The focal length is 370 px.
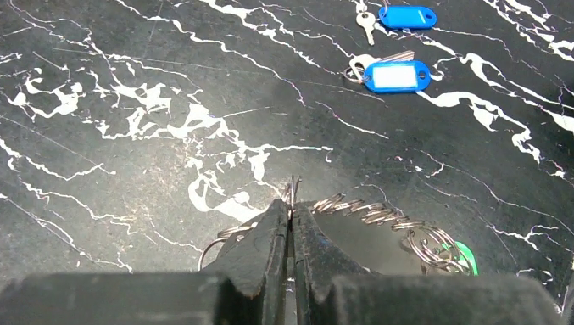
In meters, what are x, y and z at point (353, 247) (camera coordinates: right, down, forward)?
(0.038, 0.047, 0.204)

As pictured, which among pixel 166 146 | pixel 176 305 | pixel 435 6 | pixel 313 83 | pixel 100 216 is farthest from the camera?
pixel 435 6

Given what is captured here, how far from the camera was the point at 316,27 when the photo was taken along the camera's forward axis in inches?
11.04

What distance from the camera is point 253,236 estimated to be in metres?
0.10

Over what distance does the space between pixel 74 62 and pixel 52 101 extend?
0.108 feet

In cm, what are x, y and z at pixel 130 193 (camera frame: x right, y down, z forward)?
(-8.9, 1.7, 21.1)

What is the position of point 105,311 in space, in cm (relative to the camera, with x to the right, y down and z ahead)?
(-1.6, 1.3, 3.2)

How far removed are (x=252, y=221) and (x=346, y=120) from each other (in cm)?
9.2

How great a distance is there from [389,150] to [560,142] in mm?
125

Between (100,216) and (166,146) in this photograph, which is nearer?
(100,216)

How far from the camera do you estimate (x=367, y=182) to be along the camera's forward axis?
0.22 m

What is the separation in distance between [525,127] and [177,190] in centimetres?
23.7

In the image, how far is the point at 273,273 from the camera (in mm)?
77

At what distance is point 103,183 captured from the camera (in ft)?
0.70

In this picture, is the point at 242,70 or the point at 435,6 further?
the point at 435,6

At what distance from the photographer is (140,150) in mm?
223

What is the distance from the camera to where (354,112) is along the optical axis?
24.7cm

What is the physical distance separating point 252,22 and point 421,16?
134mm

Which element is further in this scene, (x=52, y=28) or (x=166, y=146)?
(x=52, y=28)

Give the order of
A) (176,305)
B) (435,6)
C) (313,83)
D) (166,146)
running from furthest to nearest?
(435,6) > (313,83) > (166,146) > (176,305)

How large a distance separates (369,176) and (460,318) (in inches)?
7.82

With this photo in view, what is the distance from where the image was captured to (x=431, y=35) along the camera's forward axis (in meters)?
0.28

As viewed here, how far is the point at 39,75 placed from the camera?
0.798 feet
